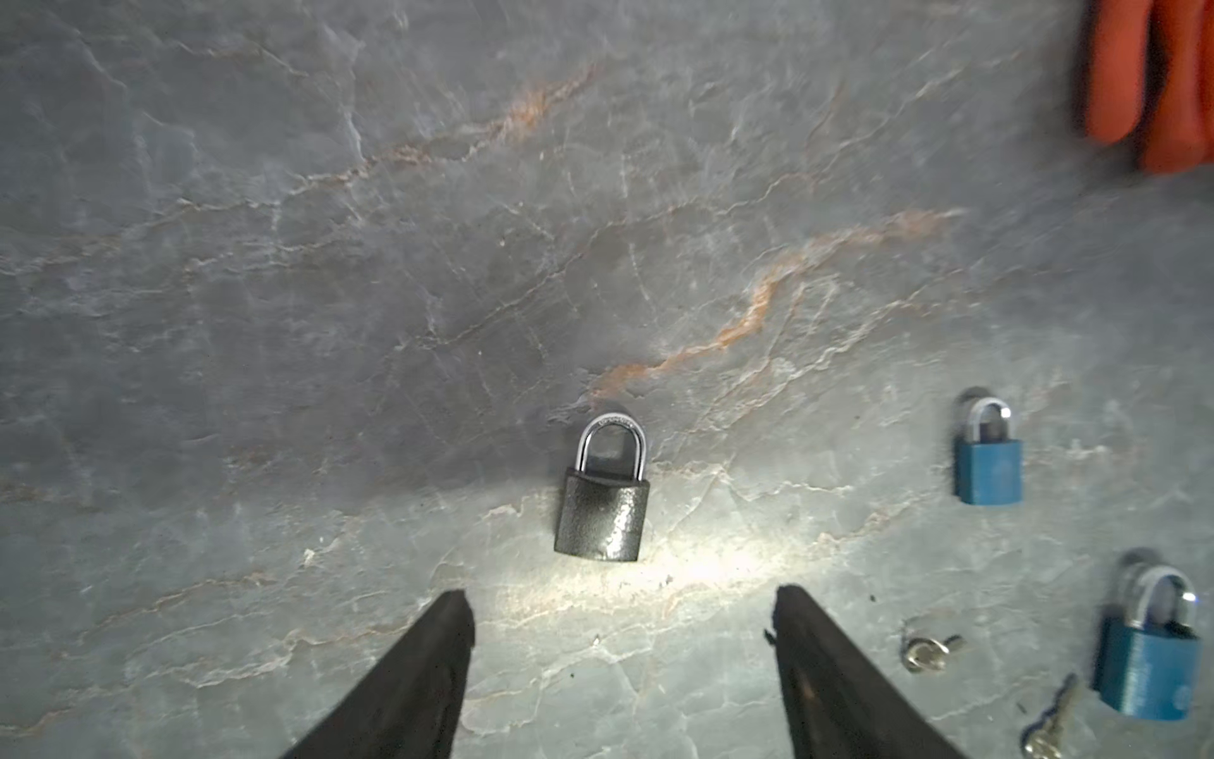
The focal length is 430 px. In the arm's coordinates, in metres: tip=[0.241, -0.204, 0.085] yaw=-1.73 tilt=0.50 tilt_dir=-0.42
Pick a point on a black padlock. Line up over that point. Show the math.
Black padlock: at (600, 525)
Spot straight below the gripper: (586, 523)
Gap right in the picture ~ 0.005 m
Gap up in the picture ~ -0.001 m
Picture right, in the arm's axes = (cos(yaw), sin(yaw)) = (cos(-1.73), sin(-1.73)) = (-0.159, -0.987)
Picture up, in the arm's axes = (-sin(yaw), cos(yaw)) = (0.987, -0.159)
Move = gap right * picture right + gap up * picture up = 0.005 * (-0.159, -0.987) + (-0.001) * (0.987, -0.159) = (-0.002, -0.005) m
New position = tip + move = (0.241, -0.204) + (-0.002, -0.005) = (0.239, -0.209) m
Length of the move = sqrt((-0.002)**2 + (-0.005)**2) = 0.005 m
Lined up to begin with (within 0.02 m)? 0.005 < 0.02, so yes
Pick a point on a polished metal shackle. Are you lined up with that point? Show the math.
Polished metal shackle: at (613, 417)
Spot straight below the gripper: (586, 523)
Gap right in the picture ~ 0.011 m
Gap up in the picture ~ 0.036 m
Picture right, in the arm's axes = (cos(yaw), sin(yaw)) = (cos(-1.73), sin(-1.73)) = (-0.159, -0.987)
Picture up, in the arm's axes = (-sin(yaw), cos(yaw)) = (0.987, -0.159)
Move = gap right * picture right + gap up * picture up = 0.011 * (-0.159, -0.987) + 0.036 * (0.987, -0.159) = (0.034, -0.017) m
New position = tip + move = (0.241, -0.204) + (0.034, -0.017) = (0.275, -0.221) m
Length of the move = sqrt(0.034**2 + (-0.017)**2) = 0.038 m
Lined up (within 0.02 m)? 0.038 >= 0.02, so no
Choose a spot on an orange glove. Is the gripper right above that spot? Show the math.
Orange glove: at (1115, 64)
Spot straight below the gripper: (586, 523)
Gap right in the picture ~ 0.215 m
Gap up in the picture ~ 0.169 m
Picture right, in the arm's axes = (cos(yaw), sin(yaw)) = (cos(-1.73), sin(-1.73)) = (-0.159, -0.987)
Picture up, in the arm's axes = (-sin(yaw), cos(yaw)) = (0.987, -0.159)
Move = gap right * picture right + gap up * picture up = 0.215 * (-0.159, -0.987) + 0.169 * (0.987, -0.159) = (0.133, -0.239) m
New position = tip + move = (0.241, -0.204) + (0.133, -0.239) = (0.374, -0.443) m
Length of the move = sqrt(0.133**2 + (-0.239)**2) = 0.274 m
Lined up (within 0.02 m)? 0.274 >= 0.02, so no
